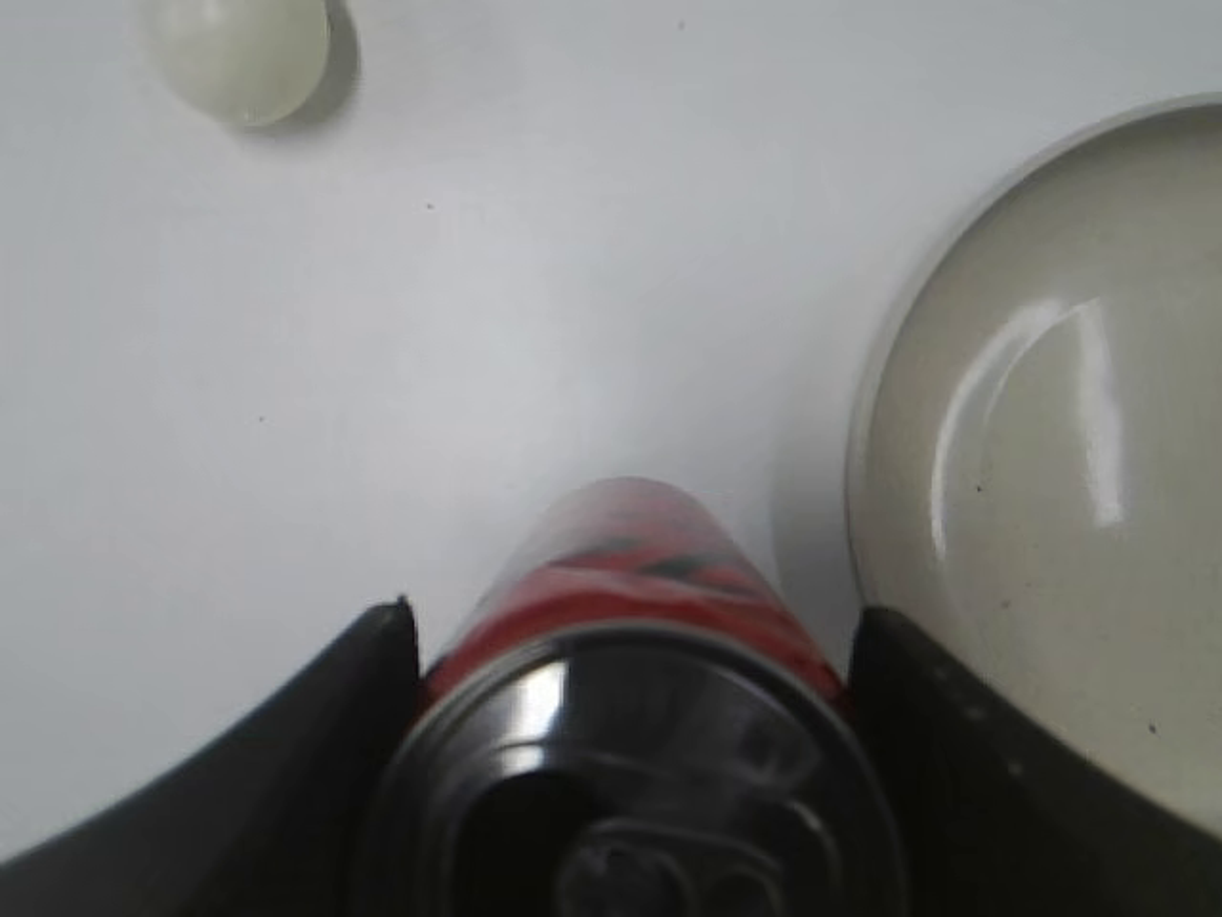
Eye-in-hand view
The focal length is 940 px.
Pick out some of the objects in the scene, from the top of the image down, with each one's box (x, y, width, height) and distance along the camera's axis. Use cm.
1. white egg: [137, 0, 193, 126]; 23.5 cm
2. beige plate: [850, 101, 372, 734]; 26.7 cm

